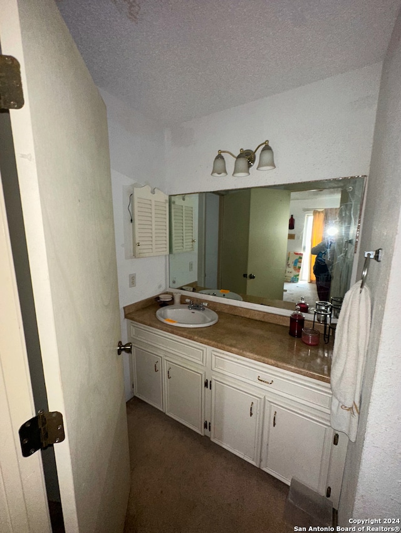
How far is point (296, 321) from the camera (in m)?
1.319
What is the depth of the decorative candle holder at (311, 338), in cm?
122.6
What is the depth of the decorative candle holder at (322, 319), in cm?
128.9
